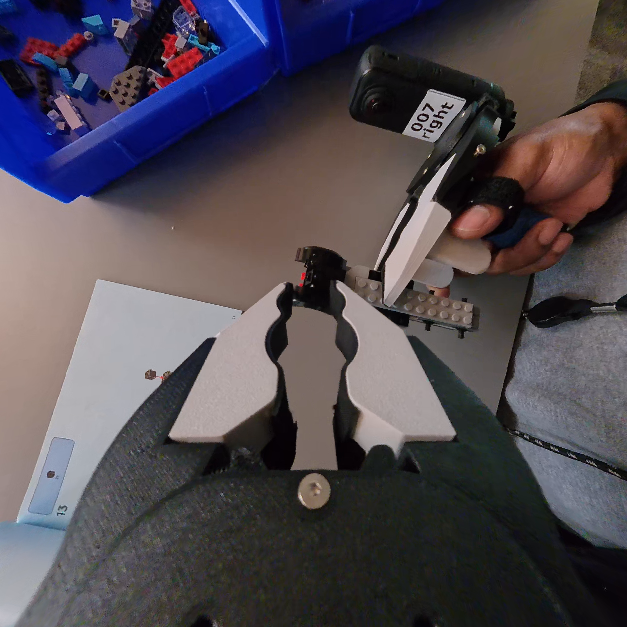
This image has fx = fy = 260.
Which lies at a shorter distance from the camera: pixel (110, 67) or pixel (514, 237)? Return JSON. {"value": "pixel (514, 237)"}
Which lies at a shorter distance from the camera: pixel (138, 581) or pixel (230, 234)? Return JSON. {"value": "pixel (138, 581)"}
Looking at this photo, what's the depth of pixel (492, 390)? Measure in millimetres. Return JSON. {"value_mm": 241}
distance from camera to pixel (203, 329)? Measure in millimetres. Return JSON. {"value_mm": 228}
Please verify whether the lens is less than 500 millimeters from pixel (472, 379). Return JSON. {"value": true}
